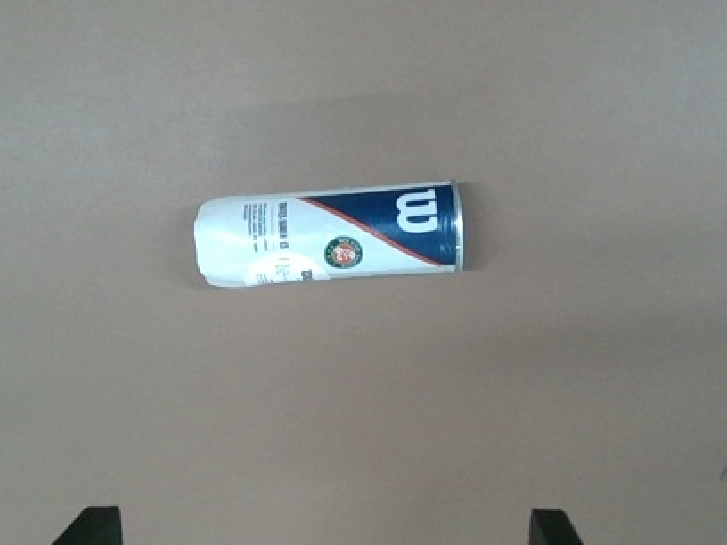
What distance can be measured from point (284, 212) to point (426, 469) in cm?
27.7

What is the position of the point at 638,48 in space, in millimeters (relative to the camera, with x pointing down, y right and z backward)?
(-191, 235, -589)

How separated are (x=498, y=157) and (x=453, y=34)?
110mm

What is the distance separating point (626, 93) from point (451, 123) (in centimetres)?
15.2

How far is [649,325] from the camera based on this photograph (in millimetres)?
621

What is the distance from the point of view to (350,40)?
59.0 cm

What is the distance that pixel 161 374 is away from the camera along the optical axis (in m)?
0.631

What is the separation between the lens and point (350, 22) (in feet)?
1.928

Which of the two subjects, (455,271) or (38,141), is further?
(38,141)

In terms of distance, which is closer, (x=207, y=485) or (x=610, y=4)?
(x=610, y=4)

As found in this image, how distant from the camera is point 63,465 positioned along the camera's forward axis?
0.643 m

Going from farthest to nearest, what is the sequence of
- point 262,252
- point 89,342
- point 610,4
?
point 89,342, point 610,4, point 262,252

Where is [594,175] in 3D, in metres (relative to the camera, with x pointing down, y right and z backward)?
(-0.085, 0.202, -0.604)

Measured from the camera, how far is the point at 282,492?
645 mm

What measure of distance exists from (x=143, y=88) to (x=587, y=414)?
0.491 meters

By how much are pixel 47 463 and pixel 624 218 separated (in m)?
0.575

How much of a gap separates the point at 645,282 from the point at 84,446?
53.6 centimetres

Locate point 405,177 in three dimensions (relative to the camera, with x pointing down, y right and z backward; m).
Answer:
(-0.083, 0.037, -0.606)

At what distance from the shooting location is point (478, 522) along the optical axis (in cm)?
64.8

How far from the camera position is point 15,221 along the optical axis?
612 mm

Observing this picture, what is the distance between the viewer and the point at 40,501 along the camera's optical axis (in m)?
0.648

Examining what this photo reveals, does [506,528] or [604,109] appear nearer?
[604,109]

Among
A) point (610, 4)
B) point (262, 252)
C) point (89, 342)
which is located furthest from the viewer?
point (89, 342)
